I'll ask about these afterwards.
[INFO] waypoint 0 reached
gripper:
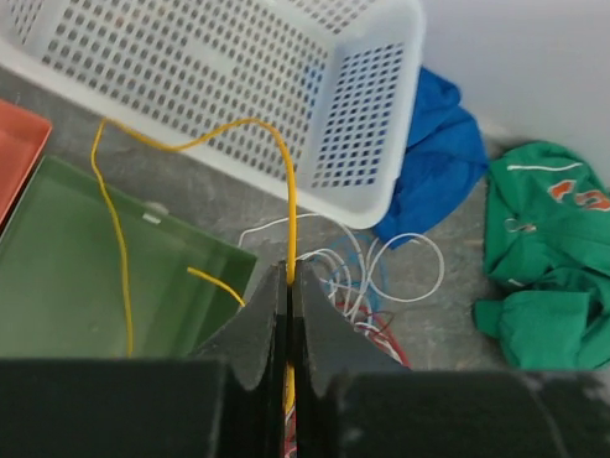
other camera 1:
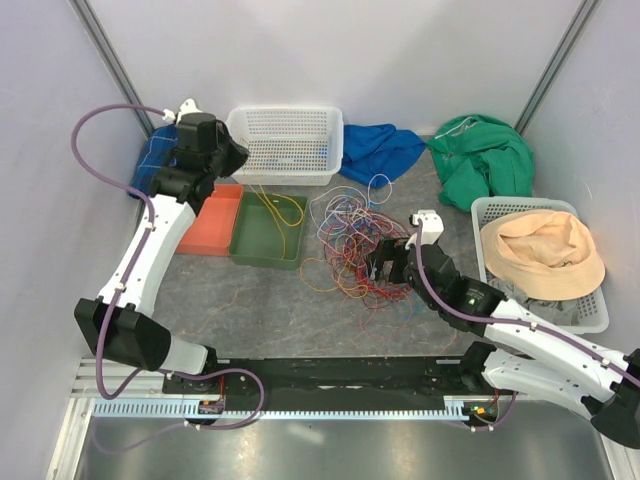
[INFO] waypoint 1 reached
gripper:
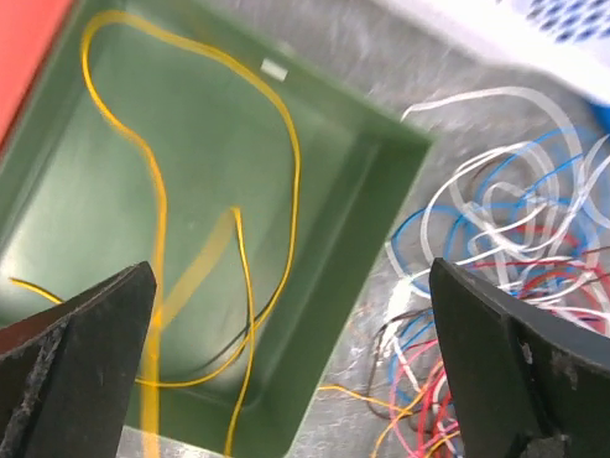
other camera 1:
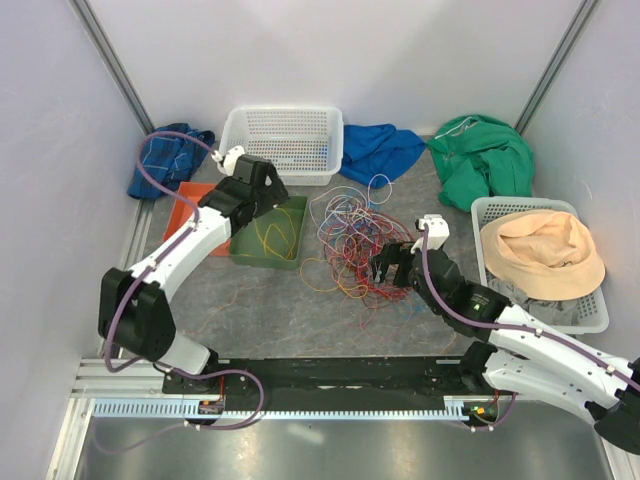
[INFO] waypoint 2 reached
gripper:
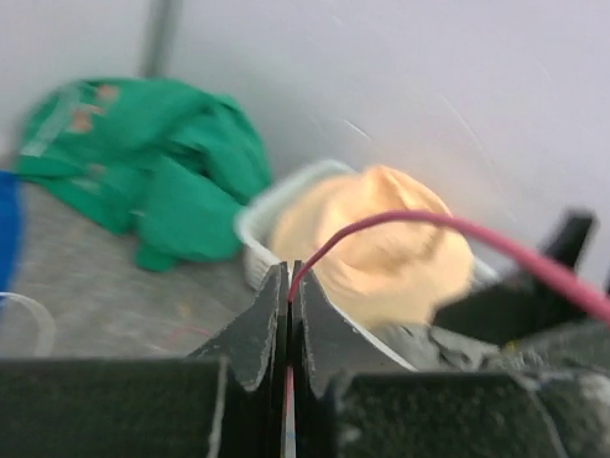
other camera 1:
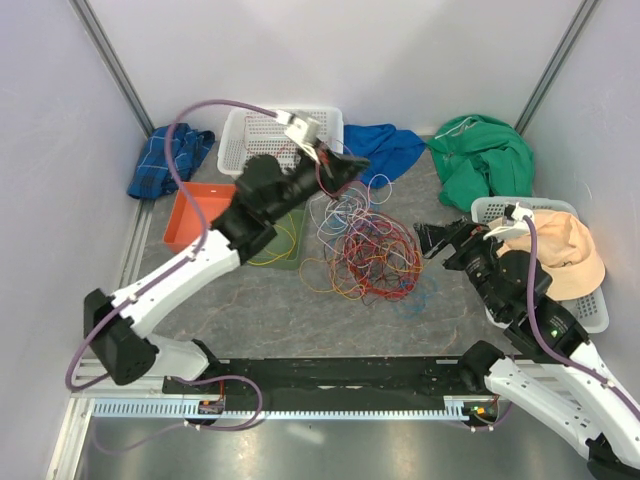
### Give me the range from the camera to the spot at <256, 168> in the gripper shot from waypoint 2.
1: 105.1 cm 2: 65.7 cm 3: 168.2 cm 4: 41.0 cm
2

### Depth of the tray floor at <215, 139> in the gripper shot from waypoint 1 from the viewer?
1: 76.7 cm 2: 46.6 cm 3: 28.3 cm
3

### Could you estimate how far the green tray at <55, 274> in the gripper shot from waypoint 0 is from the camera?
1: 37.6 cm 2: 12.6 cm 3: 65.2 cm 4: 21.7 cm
1

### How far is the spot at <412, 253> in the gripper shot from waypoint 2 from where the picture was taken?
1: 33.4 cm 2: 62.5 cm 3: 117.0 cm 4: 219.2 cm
2

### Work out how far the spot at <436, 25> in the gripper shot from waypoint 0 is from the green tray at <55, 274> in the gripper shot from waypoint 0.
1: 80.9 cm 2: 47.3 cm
2

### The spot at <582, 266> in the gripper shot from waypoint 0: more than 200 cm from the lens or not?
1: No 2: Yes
1

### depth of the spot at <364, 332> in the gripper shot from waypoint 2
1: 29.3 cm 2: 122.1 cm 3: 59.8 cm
3

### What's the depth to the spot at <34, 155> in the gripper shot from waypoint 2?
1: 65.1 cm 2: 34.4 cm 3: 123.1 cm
1

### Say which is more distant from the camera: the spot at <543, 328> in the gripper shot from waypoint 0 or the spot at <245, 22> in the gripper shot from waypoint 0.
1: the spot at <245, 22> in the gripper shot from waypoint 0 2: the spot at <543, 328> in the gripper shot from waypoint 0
2

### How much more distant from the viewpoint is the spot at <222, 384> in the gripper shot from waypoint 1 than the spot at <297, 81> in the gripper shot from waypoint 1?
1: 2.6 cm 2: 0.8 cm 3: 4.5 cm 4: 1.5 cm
3

